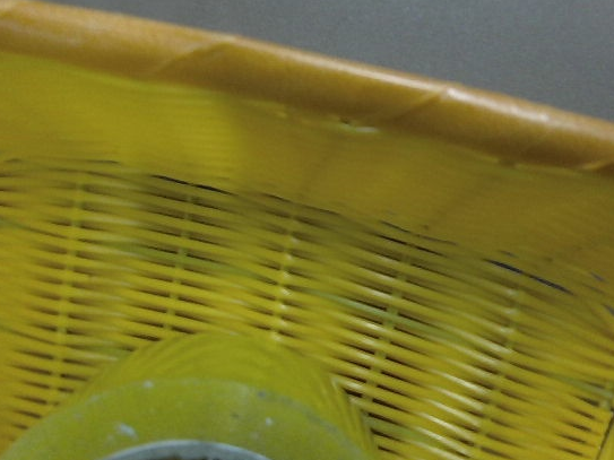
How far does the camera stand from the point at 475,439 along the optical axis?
6.69 inches

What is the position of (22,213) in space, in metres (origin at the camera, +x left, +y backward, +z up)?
(0.091, -0.170, 0.006)

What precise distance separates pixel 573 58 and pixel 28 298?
192 millimetres

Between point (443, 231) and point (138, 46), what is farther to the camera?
point (443, 231)

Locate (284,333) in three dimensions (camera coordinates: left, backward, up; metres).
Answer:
(0.007, -0.170, -0.034)

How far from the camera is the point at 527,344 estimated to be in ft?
0.541

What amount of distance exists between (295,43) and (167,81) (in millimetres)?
72

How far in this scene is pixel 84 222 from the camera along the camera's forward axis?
0.170 metres

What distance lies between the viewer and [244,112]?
113 mm

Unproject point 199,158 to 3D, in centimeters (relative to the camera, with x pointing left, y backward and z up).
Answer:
(3.0, -14.7, 2.0)

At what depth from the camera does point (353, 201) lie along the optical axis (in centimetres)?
15.3

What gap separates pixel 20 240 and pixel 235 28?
97 mm

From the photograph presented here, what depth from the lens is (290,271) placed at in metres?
0.168

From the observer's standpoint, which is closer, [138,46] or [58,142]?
[138,46]

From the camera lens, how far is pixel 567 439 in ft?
0.553

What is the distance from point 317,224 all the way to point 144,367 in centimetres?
6.5

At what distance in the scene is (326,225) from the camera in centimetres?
16.4

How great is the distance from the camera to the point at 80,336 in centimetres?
17.4

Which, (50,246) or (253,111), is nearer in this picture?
(253,111)

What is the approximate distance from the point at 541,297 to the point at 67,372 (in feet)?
0.505

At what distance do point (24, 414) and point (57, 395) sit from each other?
0.014 metres
